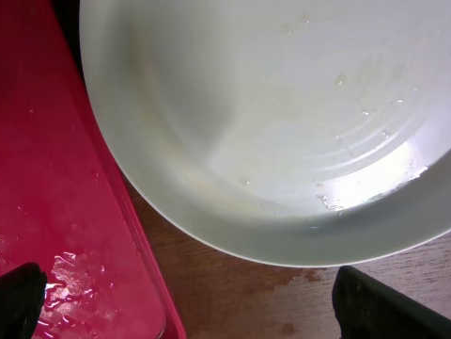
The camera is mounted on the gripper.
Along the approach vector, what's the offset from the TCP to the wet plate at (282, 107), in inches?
2.8 inches
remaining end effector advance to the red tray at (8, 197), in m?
0.084 metres
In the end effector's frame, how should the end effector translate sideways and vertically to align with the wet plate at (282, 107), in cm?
right by 4.5 centimetres, then up by 3.7 centimetres
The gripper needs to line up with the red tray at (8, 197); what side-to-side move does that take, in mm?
left by 106 millimetres
